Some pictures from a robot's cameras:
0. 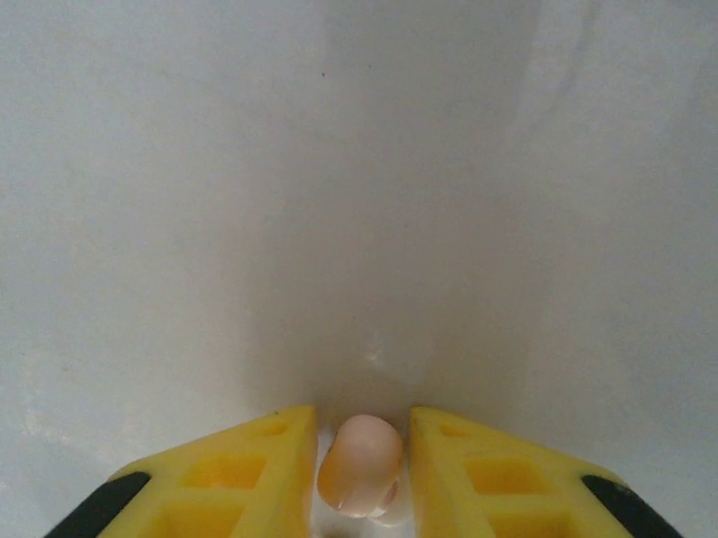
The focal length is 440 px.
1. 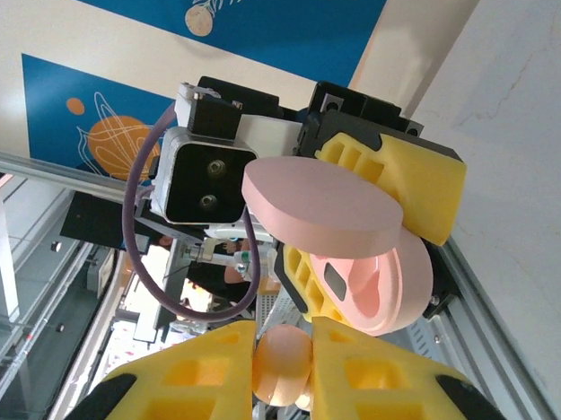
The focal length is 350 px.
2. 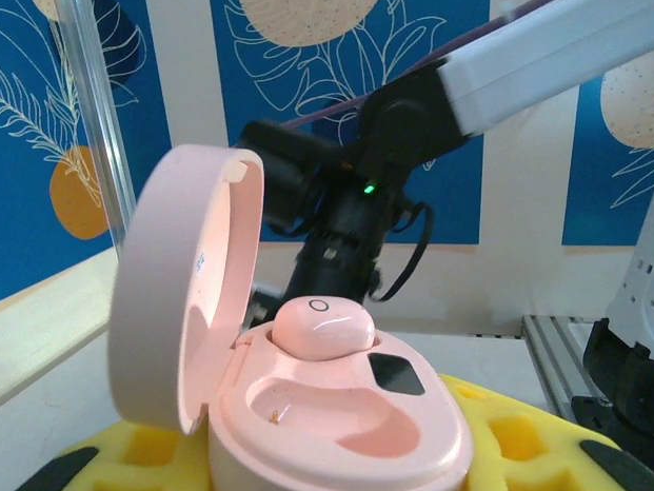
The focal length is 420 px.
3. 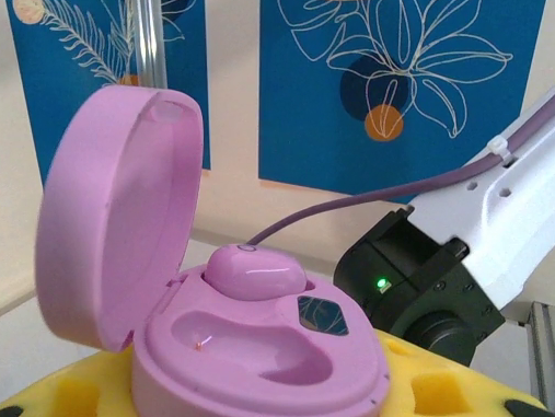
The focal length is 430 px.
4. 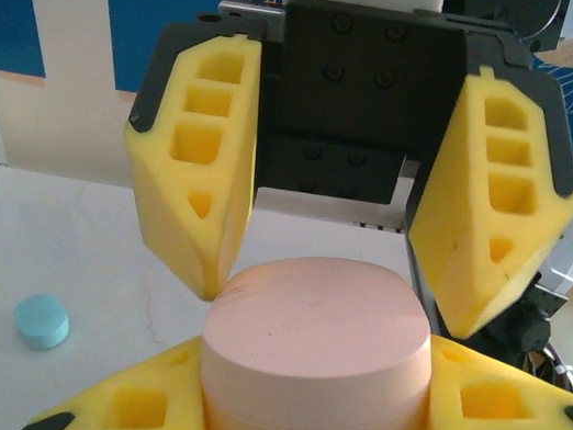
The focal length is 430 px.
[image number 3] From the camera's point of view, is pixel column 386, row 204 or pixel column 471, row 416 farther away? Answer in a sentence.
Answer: Given pixel column 471, row 416 and pixel column 386, row 204, the farther one from the lens is pixel column 386, row 204.
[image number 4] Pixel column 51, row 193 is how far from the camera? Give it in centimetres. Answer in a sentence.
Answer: From where the picture was taken, pixel column 51, row 193 is about 65.0 cm away.
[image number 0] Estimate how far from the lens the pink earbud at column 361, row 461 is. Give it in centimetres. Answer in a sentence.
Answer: From where the picture was taken, the pink earbud at column 361, row 461 is about 8.2 cm away.
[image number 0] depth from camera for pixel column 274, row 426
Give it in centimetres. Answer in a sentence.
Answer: Pixel column 274, row 426 is at a depth of 8.0 cm.
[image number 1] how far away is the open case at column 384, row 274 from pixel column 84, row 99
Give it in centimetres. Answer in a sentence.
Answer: In the real scene, pixel column 84, row 99 and the open case at column 384, row 274 are separated by 76.5 cm, point to point.
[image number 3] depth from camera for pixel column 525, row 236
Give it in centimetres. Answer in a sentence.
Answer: The picture puts pixel column 525, row 236 at a depth of 22.5 cm.
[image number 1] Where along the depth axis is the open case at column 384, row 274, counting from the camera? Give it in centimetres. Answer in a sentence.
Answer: The open case at column 384, row 274 is at a depth of 12.3 cm.
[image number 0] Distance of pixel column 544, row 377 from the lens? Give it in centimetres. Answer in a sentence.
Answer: The picture puts pixel column 544, row 377 at a depth of 8.1 cm.
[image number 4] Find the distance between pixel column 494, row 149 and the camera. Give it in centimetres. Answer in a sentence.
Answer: Pixel column 494, row 149 is at a depth of 10.0 cm.
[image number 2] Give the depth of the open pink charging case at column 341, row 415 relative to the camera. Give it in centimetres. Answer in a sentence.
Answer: The open pink charging case at column 341, row 415 has a depth from the camera of 6.7 cm.
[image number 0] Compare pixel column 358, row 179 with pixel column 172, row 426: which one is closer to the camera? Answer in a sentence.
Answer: Looking at pixel column 358, row 179 and pixel column 172, row 426, the camera sits closer to pixel column 358, row 179.
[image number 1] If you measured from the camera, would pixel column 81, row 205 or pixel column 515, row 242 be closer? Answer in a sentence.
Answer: Depth-wise, of pixel column 81, row 205 and pixel column 515, row 242, the nearer is pixel column 515, row 242.
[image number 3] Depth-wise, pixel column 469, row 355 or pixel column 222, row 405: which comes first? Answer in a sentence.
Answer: Between pixel column 469, row 355 and pixel column 222, row 405, the lens is nearest to pixel column 222, row 405.
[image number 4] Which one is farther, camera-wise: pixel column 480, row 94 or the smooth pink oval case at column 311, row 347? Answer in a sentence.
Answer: Of pixel column 480, row 94 and the smooth pink oval case at column 311, row 347, the more distant from the viewpoint is pixel column 480, row 94.
